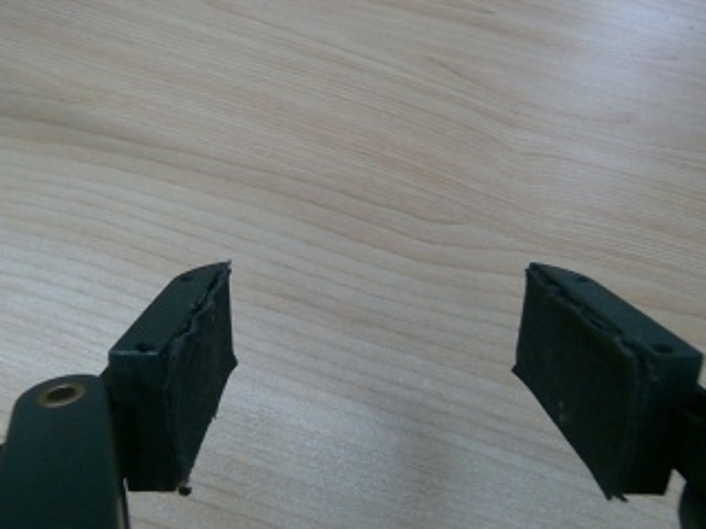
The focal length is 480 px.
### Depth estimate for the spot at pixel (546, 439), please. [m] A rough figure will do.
Roughly 0.14 m.

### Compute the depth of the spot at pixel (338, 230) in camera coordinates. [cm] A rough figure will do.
17 cm or so.

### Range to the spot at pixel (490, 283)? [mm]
The camera is 165 mm from the spot at pixel (490, 283).

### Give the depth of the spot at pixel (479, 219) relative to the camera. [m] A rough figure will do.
It's about 0.18 m away.

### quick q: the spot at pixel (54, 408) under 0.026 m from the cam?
Nope.

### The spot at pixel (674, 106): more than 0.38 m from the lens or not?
Nope.

